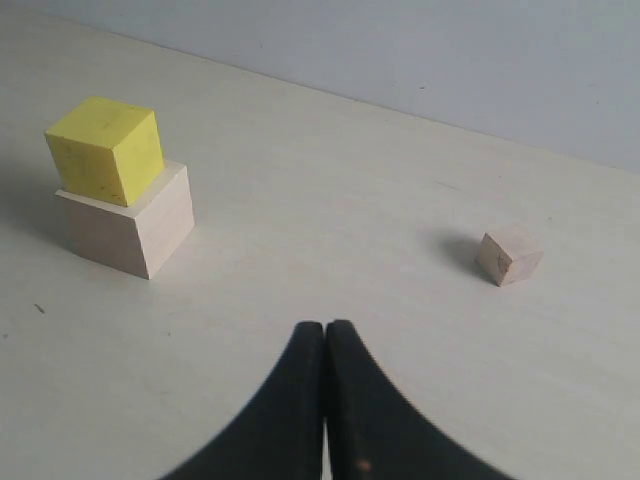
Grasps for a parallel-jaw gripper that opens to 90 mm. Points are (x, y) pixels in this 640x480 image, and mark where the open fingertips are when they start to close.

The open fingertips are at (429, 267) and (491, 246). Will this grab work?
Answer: No

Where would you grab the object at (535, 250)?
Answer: [[473, 274], [550, 270]]

